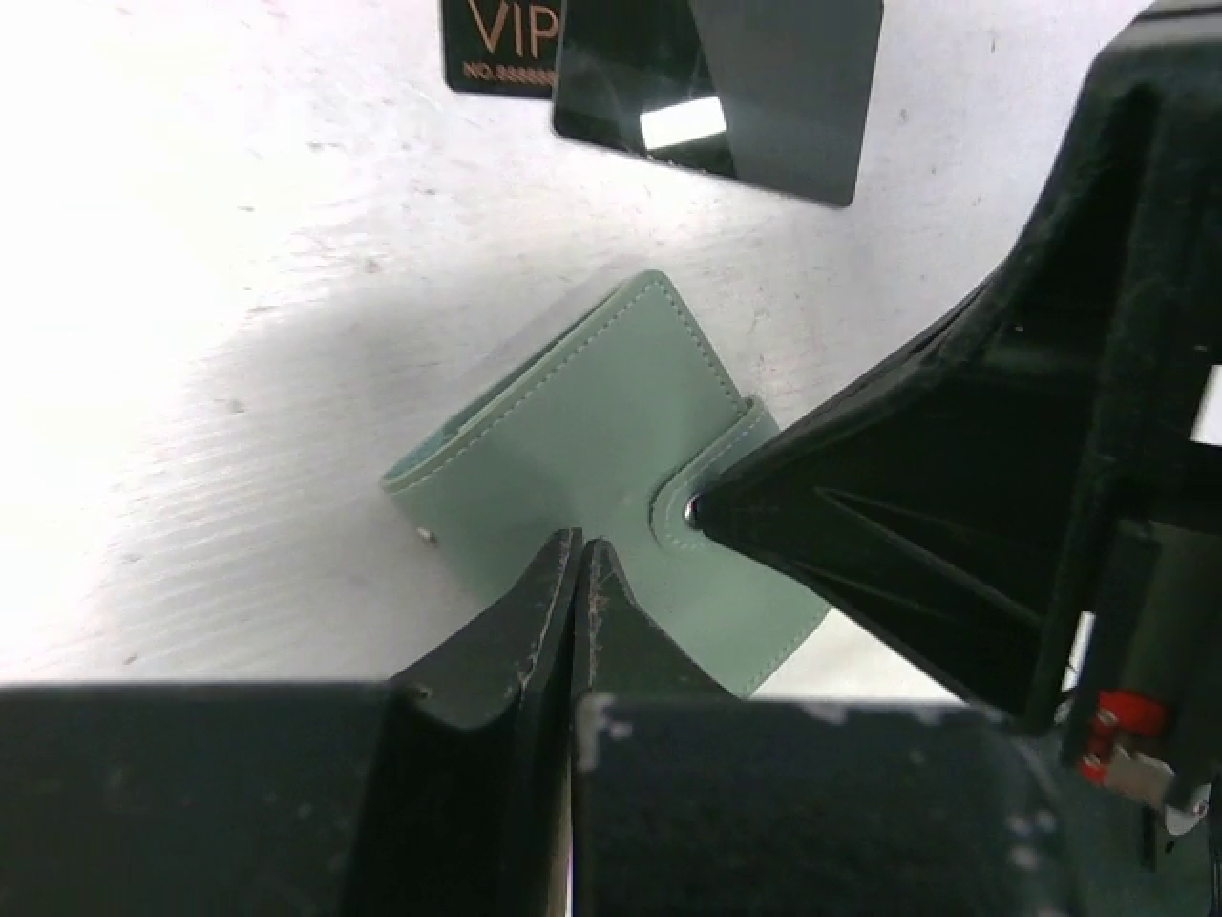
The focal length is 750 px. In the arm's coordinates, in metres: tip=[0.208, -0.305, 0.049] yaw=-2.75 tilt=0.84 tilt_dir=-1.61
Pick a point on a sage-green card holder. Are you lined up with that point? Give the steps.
Sage-green card holder: pixel (600, 438)
Spot straight below the gripper: (544, 529)
Offset right in the picture ≈ 0.013 m
Offset up in the picture ≈ 0.021 m
Picture right, in the arm's axes = (cos(yaw), sin(yaw)) = (cos(-2.75), sin(-2.75)) = (-0.924, -0.382)
Picture up, in the arm's axes = (-sin(yaw), cos(yaw)) = (0.382, -0.924)
Move = offset right × picture right + offset up × picture up = 0.013 × (-0.924, -0.382) + 0.021 × (0.382, -0.924) = (-0.004, -0.024) m
Goal = tip + move = (0.208, -0.305) + (-0.004, -0.024) = (0.204, -0.329) m
Length of the move = √((-0.004)² + (-0.024)²) = 0.024 m
Lined up (within 0.02 m)? 0.024 ≥ 0.02, so no
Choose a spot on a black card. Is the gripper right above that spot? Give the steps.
Black card: pixel (499, 42)
Spot straight below the gripper: (544, 529)
Offset right in the picture ≈ -0.008 m
Offset up in the picture ≈ 0.105 m
Picture right, in the arm's axes = (cos(yaw), sin(yaw)) = (cos(-2.75), sin(-2.75)) = (-0.924, -0.382)
Picture up, in the arm's axes = (-sin(yaw), cos(yaw)) = (0.382, -0.924)
Move = offset right × picture right + offset up × picture up = -0.008 × (-0.924, -0.382) + 0.105 × (0.382, -0.924) = (0.048, -0.094) m
Goal = tip + move = (0.208, -0.305) + (0.048, -0.094) = (0.256, -0.399) m
Length of the move = √(0.048² + (-0.094)²) = 0.106 m
Lined up (within 0.02 m)? 0.106 ≥ 0.02, so no
